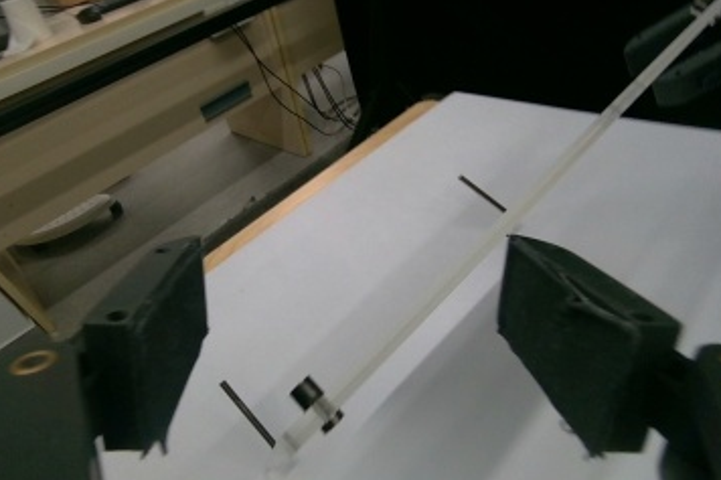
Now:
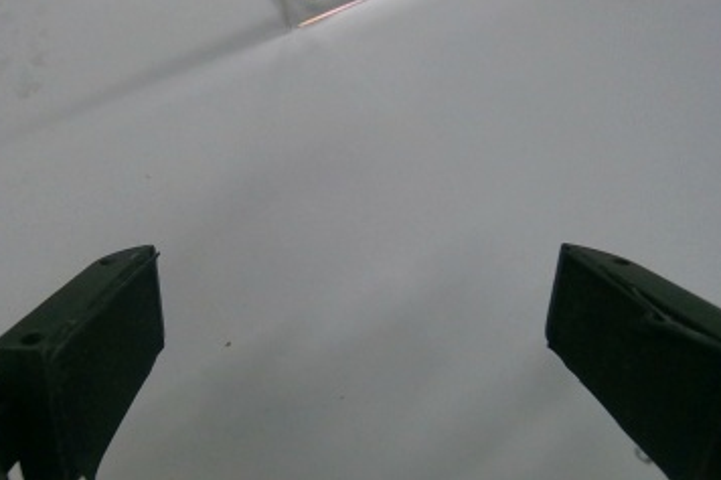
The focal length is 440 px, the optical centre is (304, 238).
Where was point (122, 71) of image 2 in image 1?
out of view
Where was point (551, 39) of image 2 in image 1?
[433, 448]
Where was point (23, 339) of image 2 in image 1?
on the gripper
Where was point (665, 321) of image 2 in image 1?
on the gripper
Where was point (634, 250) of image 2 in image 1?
out of view
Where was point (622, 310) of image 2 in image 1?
on the gripper
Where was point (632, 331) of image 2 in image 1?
on the gripper
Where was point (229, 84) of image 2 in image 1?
out of view
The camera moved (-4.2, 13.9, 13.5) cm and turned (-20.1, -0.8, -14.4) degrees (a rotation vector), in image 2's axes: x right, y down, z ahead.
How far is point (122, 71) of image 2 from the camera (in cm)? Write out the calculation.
In image 1: out of view, so can't triangulate
Estimated depth ≈ 20.5 cm
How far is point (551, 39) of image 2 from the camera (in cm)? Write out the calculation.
In image 1: (433, 448)
Lens distortion: small
With the camera's turn undone = (433, 448) rotated by (20.1, 0.8, 14.4) degrees = (393, 304)
Parallax in y = 304 − 39 = 265 px
Pixels from centre = 304 − 238 = 66 px
Depth = (focal length × move down − pixels from centre × move ahead) / parallax = (440 × 13.9 − 66 × 13.5) / 265 = (6116 − 891) / 265 = 5225 / 265 = 19.7 cm
